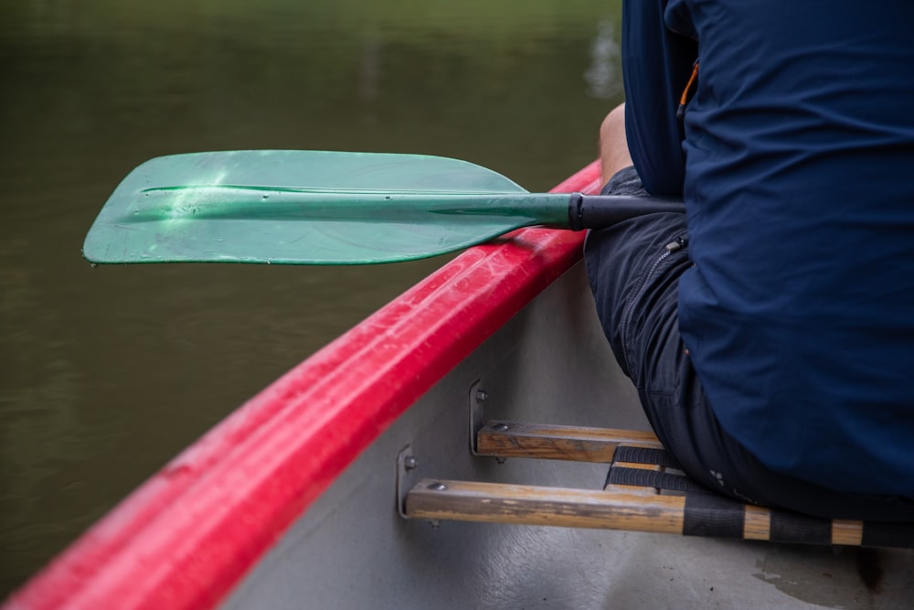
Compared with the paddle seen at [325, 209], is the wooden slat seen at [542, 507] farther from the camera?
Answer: no
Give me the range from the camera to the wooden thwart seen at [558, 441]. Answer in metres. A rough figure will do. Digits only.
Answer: 1.60
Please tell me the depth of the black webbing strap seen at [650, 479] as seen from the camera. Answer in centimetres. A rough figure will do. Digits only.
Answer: 150
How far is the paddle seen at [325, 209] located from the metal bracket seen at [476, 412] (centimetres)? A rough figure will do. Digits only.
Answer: 33
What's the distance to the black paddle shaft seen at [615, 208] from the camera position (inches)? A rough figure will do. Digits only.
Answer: 66
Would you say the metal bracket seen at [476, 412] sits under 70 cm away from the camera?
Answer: no
